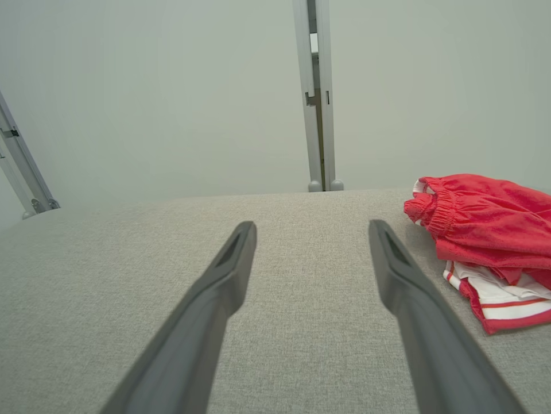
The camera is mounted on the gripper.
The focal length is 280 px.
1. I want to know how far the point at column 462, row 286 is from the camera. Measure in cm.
Roughly 24.5cm
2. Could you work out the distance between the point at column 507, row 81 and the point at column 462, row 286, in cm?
Roughly 69.4cm
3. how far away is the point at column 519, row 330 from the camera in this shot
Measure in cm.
Roughly 21.2cm
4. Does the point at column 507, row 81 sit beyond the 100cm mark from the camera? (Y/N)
N
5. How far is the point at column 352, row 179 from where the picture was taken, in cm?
Roughly 85.1cm
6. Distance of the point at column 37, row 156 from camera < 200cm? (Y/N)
Y
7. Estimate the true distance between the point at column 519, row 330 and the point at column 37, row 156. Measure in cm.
Roughly 133.6cm
